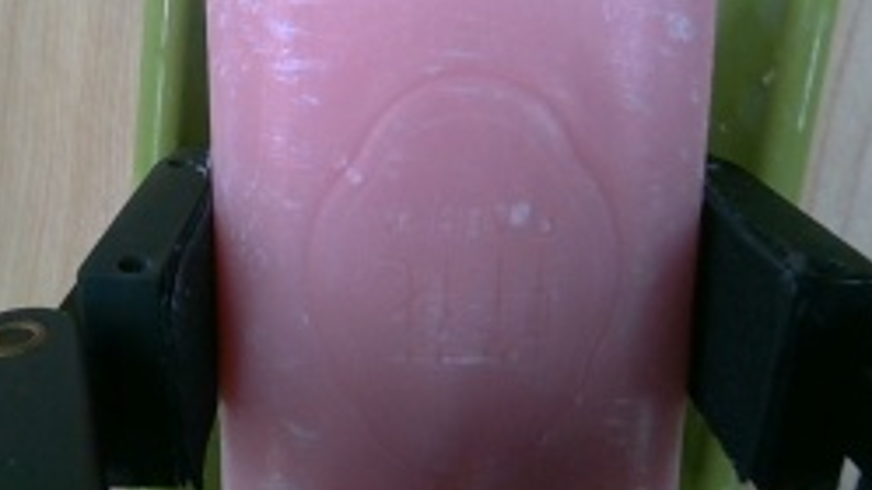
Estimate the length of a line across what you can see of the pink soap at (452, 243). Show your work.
True size ≈ 4.8 cm
Edge pixels: (215, 243), (695, 243)
Size in the image = 695 − 215 = 480 px
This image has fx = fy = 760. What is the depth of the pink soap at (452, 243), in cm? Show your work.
Depth = focal length × true size ÷ size in the image = 760 × 4.8 ÷ 480 = 7.6 cm
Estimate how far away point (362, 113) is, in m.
0.071
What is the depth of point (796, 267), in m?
0.068
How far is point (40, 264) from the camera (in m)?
0.160
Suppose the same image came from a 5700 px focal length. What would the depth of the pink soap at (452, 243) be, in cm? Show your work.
Depth = focal length × true size ÷ size in the image = 5700 × 4.8 ÷ 480 = 57.0 cm
